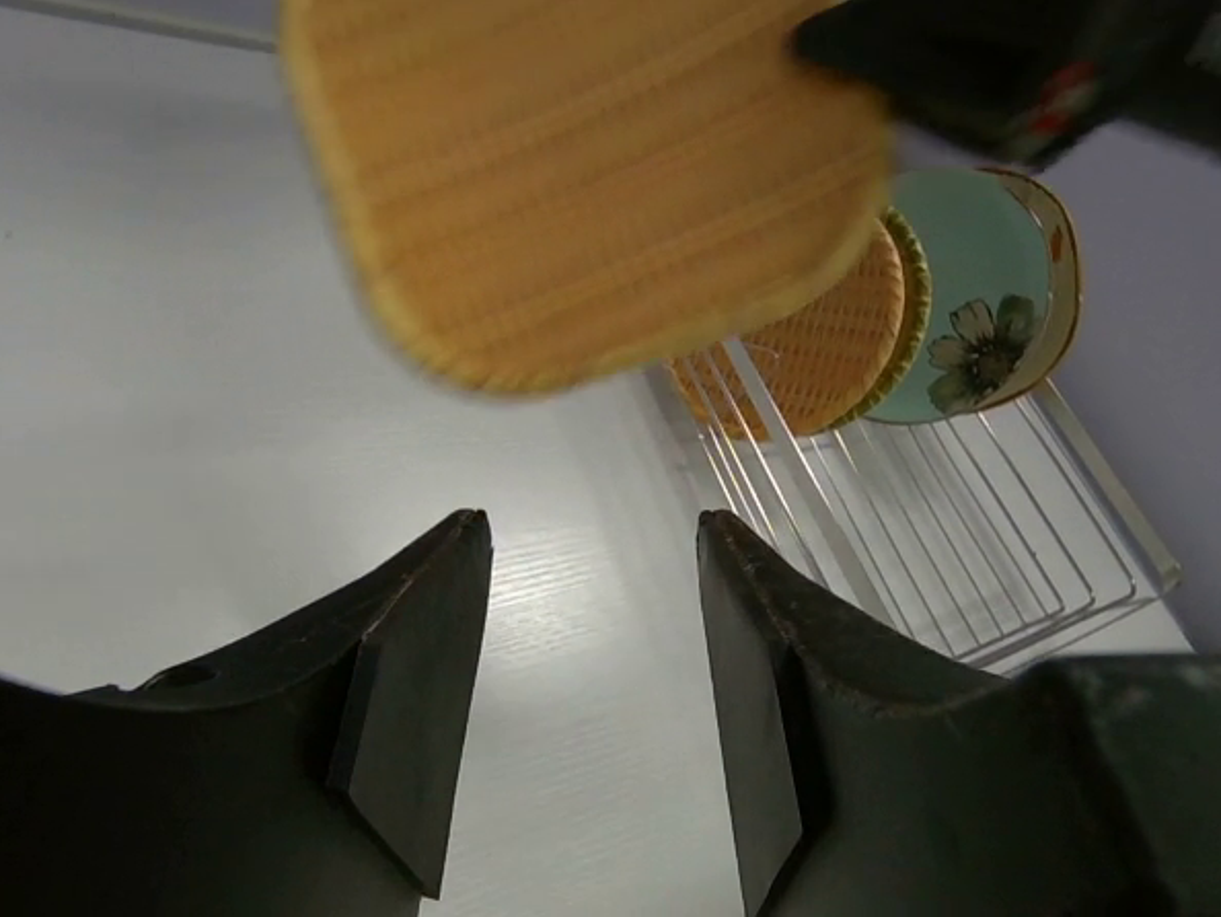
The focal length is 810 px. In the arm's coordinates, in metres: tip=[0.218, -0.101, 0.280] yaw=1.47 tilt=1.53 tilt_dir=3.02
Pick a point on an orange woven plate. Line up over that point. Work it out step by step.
Orange woven plate: at (582, 161)
Where the gripper would land: (337, 811)
Offset right in the picture ≈ 0.012 m
Offset up in the picture ≈ 0.173 m
Picture right, in the arm's axes = (cos(yaw), sin(yaw)) = (cos(1.47), sin(1.47)) = (0.101, 0.995)
Picture up, in the arm's axes = (-sin(yaw), cos(yaw)) = (-0.995, 0.101)
Move = offset right × picture right + offset up × picture up = 0.012 × (0.101, 0.995) + 0.173 × (-0.995, 0.101) = (-0.171, 0.029) m
Target = tip + move = (0.218, -0.101) + (-0.171, 0.029) = (0.047, -0.072) m
Length of the move = √((-0.171)² + 0.029²) = 0.173 m
Already lined up (within 0.02 m)? 0.173 ≥ 0.02, so no
